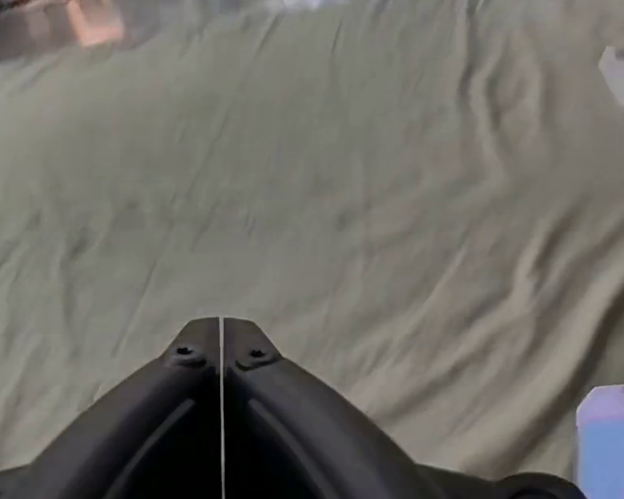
The z-distance from the camera to pixel [354, 484] is 7 cm.
Pixel [325, 489] appears at a camera distance of 7 cm.
As far as I can tell, pixel [118, 441] is 7 cm from the camera.
The image puts pixel [332, 429] at a depth of 8 cm.
Pixel [166, 402] appears at a camera distance of 8 cm.
In camera coordinates, pixel [352, 429] has a depth of 8 cm.
The z-distance from the camera to pixel [291, 460] is 8 cm.
